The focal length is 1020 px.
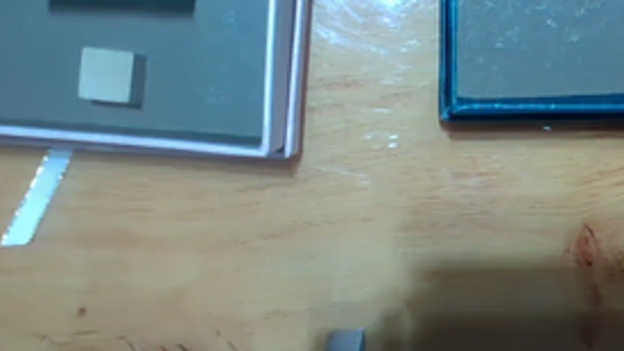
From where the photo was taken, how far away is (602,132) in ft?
1.365

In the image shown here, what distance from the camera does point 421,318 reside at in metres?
0.429

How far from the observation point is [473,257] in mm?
425

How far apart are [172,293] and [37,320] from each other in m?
0.058

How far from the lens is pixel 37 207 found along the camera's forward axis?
440mm

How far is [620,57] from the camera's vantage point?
405mm

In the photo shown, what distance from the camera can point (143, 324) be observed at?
44.2 centimetres

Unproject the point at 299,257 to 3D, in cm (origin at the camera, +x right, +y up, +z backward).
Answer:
(-0.5, -3.4, -43.3)

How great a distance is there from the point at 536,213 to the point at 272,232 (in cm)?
11.1

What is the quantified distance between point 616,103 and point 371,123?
4.52 inches

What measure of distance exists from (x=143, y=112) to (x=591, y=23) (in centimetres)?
18.7

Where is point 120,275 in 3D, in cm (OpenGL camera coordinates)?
(-7.9, -4.1, -44.1)

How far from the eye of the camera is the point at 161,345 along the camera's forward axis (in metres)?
0.442

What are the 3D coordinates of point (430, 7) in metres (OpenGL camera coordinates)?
(0.049, 0.069, -0.418)

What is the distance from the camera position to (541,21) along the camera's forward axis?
408 millimetres

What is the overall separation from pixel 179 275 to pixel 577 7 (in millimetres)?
199

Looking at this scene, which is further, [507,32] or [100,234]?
[100,234]

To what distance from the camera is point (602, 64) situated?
0.406m
